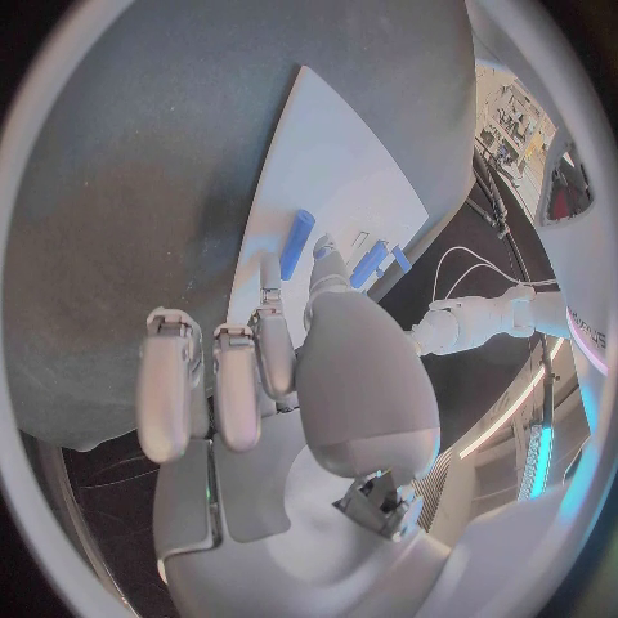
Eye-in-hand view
**Question:** At what distance from the camera does the spot at (x=346, y=236) appear?
1. 17.1 centimeters
2. 8.2 centimeters
**Answer:** 1

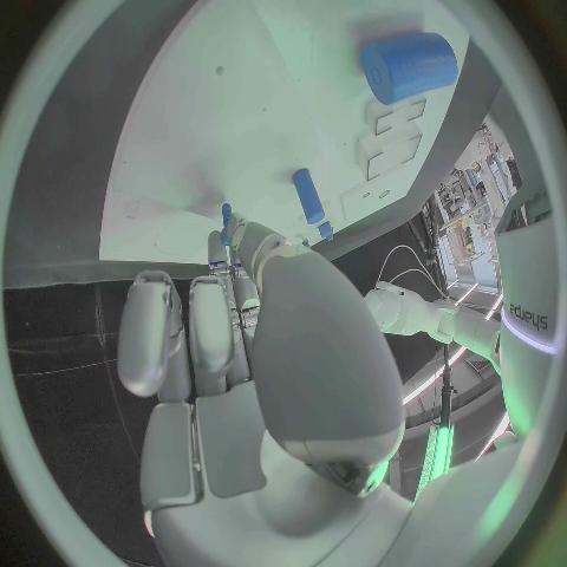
**Question:** At what distance from the camera does the spot at (x=317, y=182) appear?
1. 49.0 centimeters
2. 9.5 centimeters
3. 28.4 centimeters
4. 16.4 centimeters
**Answer:** 4

